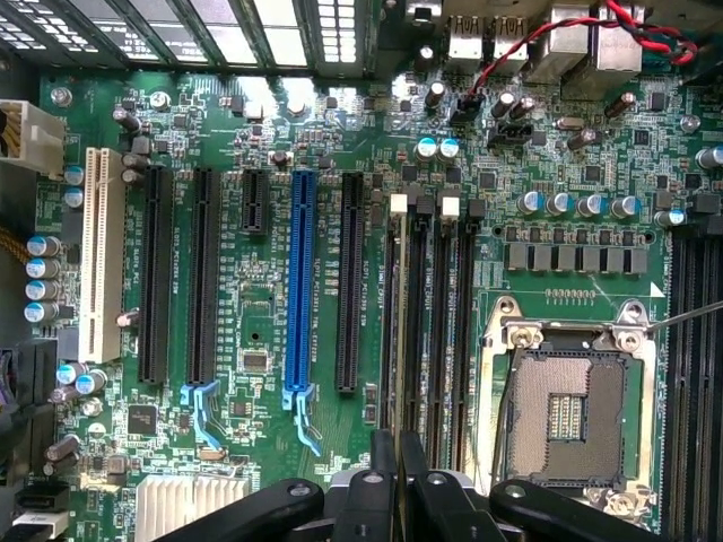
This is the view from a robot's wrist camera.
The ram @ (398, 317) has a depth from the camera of 19.0 cm.
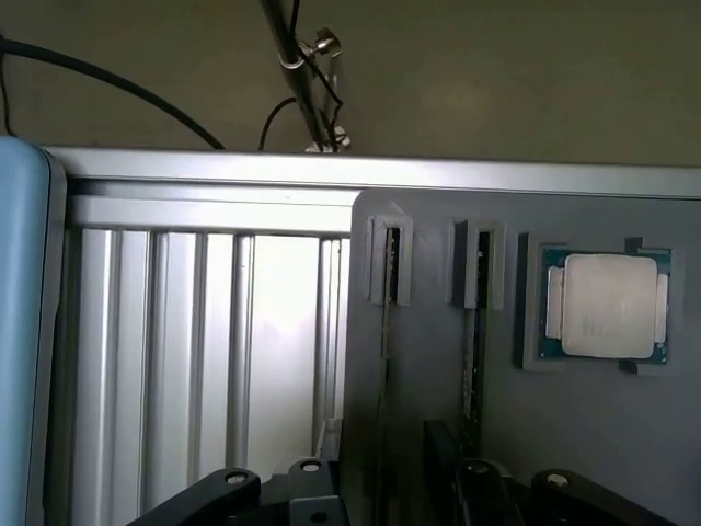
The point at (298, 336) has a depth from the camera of 20.1 cm.
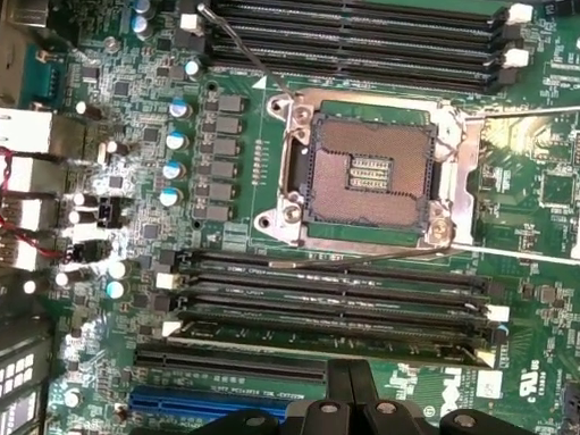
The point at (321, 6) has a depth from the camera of 21.0 cm.
